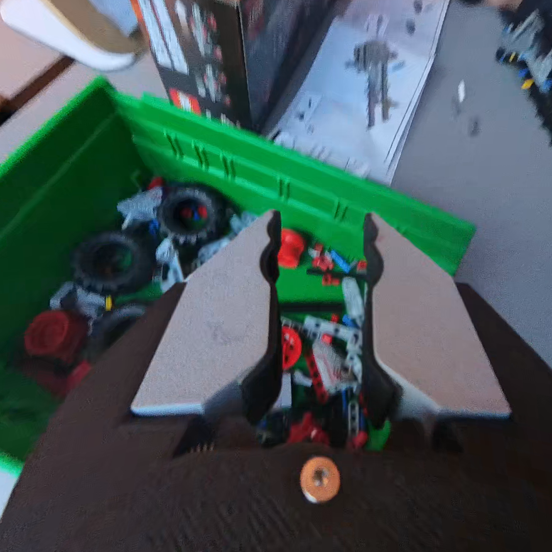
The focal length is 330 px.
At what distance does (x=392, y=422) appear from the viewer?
7.7cm

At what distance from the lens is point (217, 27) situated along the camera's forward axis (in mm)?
236

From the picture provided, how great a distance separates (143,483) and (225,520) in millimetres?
14

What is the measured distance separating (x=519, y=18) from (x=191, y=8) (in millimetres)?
455

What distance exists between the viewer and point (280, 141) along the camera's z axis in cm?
34.5

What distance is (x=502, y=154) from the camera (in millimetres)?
337

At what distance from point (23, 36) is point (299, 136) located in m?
0.328

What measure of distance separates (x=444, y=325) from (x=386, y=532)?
0.150 ft

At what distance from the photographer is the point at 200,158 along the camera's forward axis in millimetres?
268

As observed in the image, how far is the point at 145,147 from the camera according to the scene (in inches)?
11.27

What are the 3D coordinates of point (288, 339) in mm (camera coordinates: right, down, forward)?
(12, 49, 266)

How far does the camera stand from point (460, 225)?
203 millimetres

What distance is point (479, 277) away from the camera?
11.62 inches

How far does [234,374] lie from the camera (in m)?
0.073

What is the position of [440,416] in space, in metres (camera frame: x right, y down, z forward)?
(0.031, 0.026, 0.061)

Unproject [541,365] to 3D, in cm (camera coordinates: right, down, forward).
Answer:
(5.6, 1.9, 6.5)
